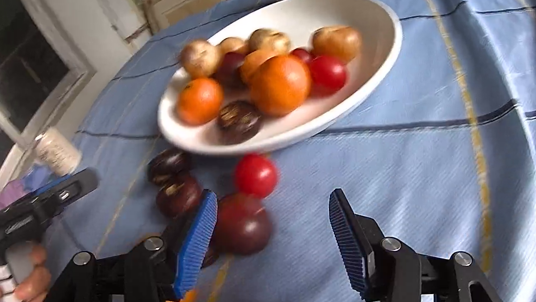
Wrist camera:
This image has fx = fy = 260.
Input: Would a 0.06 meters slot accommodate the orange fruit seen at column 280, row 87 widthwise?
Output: Yes
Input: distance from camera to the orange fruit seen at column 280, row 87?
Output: About 0.182 meters
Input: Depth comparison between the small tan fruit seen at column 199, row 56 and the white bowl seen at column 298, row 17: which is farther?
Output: The white bowl
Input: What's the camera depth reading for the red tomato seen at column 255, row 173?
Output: About 0.162 meters
